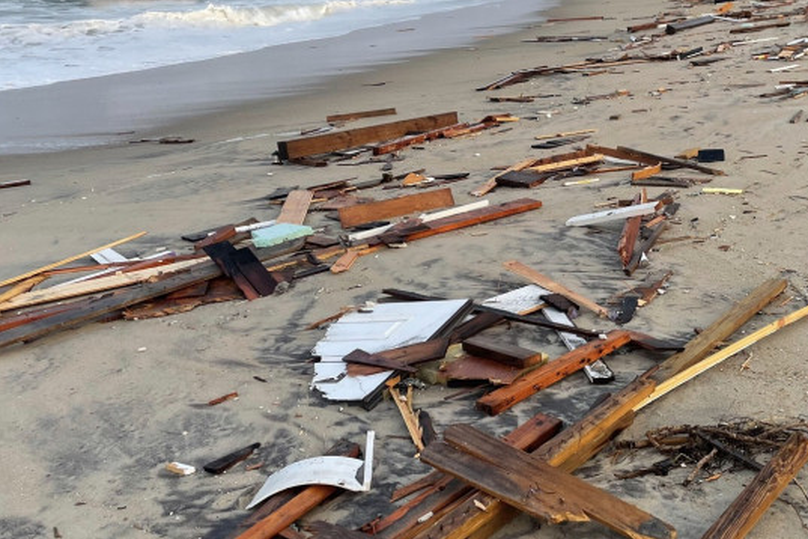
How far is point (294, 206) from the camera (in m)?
6.977
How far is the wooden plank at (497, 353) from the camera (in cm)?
404.3
